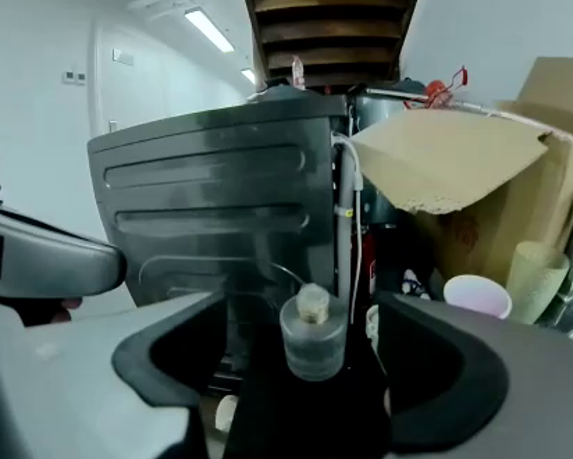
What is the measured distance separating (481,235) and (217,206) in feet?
1.664

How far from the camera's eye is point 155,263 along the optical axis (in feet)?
1.409

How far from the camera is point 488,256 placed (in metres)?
0.316

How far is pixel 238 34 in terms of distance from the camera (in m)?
2.398

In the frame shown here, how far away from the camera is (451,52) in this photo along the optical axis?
83.6 centimetres

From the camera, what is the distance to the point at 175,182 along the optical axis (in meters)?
0.342

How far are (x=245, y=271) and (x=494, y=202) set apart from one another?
1.574 ft

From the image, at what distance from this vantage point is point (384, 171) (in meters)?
0.294

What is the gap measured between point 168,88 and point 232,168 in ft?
9.050

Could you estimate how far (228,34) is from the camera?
2374 mm

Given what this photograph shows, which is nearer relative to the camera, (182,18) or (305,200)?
(305,200)

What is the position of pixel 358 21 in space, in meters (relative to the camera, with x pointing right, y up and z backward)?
(0.574, 1.663, -1.143)

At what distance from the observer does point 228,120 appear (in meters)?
0.288

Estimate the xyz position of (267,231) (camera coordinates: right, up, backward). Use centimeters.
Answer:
(-3.2, -0.4, -36.1)

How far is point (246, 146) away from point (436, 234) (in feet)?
1.780

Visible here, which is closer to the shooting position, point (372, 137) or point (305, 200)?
point (305, 200)

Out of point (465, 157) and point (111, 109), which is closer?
point (465, 157)

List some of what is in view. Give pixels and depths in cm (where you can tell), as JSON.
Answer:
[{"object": "bottle", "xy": [310, 334]}, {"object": "ribbed grey metal panel", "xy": [224, 203], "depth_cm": 34.8}]
